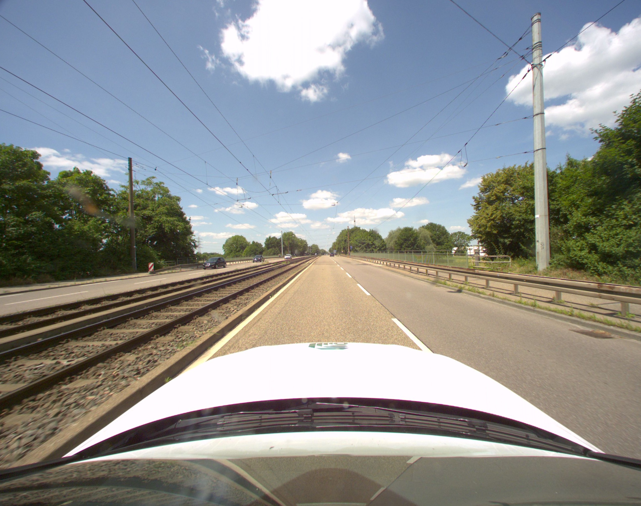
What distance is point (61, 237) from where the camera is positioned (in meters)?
18.7

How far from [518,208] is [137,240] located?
38.9 meters

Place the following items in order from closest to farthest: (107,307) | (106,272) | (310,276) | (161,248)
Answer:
(107,307)
(310,276)
(106,272)
(161,248)

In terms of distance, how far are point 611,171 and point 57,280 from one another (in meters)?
32.8

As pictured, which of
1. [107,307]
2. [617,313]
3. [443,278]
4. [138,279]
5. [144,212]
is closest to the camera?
[617,313]

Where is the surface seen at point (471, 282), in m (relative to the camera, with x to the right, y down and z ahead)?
(6.47, 1.36, 10.59)

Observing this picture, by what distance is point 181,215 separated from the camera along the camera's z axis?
33.8 meters

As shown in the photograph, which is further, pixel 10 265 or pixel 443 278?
pixel 10 265

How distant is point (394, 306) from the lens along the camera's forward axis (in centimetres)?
666

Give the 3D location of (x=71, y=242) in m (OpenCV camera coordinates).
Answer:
(-20.18, -0.67, 19.12)

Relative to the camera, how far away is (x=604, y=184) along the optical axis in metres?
9.01

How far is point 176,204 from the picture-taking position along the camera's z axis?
3389 cm

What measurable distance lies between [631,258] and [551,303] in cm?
418

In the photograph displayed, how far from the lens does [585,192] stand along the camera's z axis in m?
10.4

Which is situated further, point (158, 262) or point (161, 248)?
point (161, 248)

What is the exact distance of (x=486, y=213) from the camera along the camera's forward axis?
55.5 feet

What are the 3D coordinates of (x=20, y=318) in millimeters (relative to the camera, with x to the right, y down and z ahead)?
(-7516, 1625, 5924)

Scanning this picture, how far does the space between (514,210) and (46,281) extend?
32.7 metres

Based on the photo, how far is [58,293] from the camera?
1201 cm

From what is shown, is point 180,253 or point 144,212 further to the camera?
point 180,253

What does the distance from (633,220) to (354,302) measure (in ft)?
31.3

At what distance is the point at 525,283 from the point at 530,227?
8454 mm

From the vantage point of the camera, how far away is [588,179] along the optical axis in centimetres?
1011
